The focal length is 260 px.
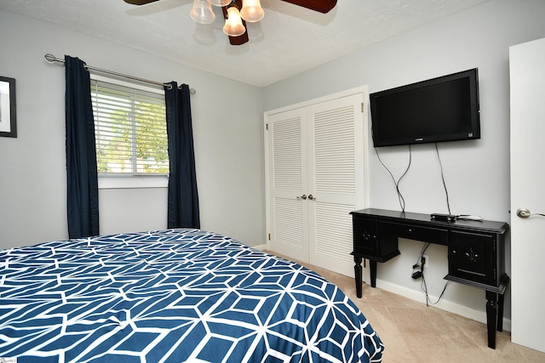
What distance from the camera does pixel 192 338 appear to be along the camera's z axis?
2.55 ft

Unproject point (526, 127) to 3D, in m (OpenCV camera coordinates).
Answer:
(1.73, -0.36, 1.79)

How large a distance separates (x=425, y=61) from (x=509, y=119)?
2.84ft

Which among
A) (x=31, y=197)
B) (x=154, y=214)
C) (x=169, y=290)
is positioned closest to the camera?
(x=169, y=290)

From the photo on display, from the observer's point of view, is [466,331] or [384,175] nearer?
[466,331]

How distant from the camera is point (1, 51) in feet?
7.03

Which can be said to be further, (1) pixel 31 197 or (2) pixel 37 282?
(1) pixel 31 197

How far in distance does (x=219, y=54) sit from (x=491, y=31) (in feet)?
8.29

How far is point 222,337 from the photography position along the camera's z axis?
2.64 ft

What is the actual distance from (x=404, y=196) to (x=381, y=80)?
4.04ft

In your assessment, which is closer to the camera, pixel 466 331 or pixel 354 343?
pixel 354 343

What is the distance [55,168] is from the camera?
2.38 meters

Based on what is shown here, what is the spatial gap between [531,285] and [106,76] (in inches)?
156

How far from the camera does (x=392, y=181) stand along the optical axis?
2697 millimetres

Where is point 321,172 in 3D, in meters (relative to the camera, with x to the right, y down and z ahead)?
(0.62, -0.12, 3.31)

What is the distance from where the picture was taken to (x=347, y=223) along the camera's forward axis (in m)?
3.07

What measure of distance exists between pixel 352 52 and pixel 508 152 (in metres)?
1.80

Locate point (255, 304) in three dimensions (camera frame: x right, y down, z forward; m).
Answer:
(-0.06, 0.45, 0.95)

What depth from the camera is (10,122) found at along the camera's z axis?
216 centimetres

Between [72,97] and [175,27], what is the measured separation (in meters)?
1.13

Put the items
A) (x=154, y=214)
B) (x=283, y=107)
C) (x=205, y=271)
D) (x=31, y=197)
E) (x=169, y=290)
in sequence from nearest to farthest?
1. (x=169, y=290)
2. (x=205, y=271)
3. (x=31, y=197)
4. (x=154, y=214)
5. (x=283, y=107)

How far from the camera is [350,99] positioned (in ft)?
9.79

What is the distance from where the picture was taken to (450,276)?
1.99 m
